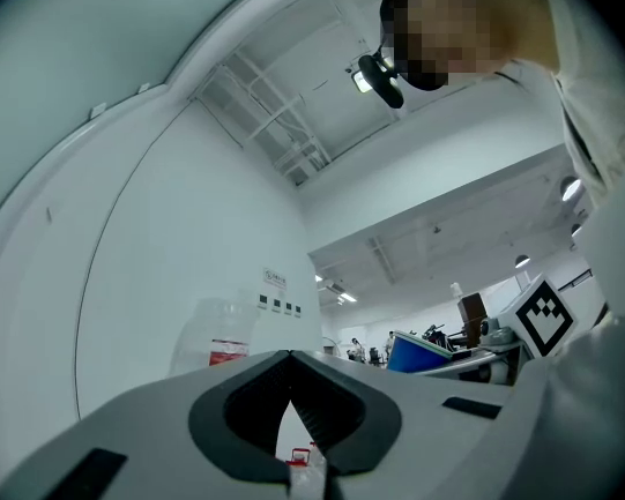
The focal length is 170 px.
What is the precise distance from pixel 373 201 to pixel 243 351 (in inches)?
72.23

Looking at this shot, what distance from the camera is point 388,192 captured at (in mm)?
1788

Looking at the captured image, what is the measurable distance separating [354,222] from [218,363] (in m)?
1.767

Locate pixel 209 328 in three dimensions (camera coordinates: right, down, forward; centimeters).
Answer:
(-37.5, 28.8, 53.5)

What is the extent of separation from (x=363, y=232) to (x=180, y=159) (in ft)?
5.739

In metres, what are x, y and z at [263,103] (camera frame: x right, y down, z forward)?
(-0.495, -1.650, 1.585)

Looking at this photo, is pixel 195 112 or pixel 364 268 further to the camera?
pixel 364 268

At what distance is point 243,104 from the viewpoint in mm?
1522

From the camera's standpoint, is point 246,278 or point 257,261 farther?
point 257,261

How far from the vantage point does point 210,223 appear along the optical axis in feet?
3.149

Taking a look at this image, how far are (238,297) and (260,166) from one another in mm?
1509

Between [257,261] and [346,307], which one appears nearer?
[257,261]

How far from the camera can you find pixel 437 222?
3379 mm

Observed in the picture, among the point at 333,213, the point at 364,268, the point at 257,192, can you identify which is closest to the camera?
the point at 257,192

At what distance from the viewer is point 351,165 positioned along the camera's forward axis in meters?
2.216

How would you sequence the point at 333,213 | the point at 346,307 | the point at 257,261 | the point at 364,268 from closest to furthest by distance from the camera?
the point at 257,261, the point at 333,213, the point at 364,268, the point at 346,307

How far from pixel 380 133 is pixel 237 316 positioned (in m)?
2.725

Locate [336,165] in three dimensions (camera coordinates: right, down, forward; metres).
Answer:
(0.357, -1.201, 2.368)

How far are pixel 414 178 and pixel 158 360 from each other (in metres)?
2.385

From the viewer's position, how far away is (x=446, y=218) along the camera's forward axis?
3310mm

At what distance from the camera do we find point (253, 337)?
0.922 meters

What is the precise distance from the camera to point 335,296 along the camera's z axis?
548.8cm

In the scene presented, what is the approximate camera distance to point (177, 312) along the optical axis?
1.978ft
